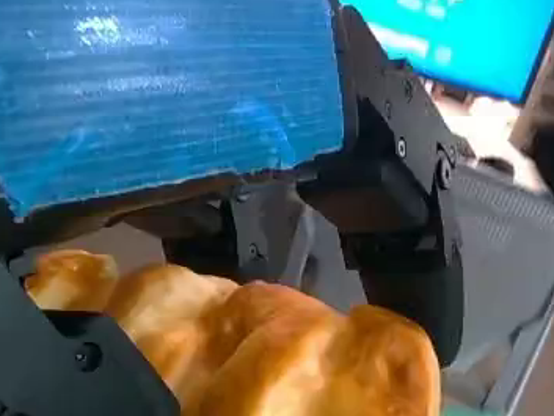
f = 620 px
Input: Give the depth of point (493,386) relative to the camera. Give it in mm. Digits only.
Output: 1076
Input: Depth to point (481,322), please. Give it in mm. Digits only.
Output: 1025
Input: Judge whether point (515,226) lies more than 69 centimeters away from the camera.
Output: yes
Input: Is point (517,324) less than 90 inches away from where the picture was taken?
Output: yes
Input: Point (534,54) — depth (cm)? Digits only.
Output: 122.4
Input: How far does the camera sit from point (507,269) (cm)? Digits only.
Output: 99.0
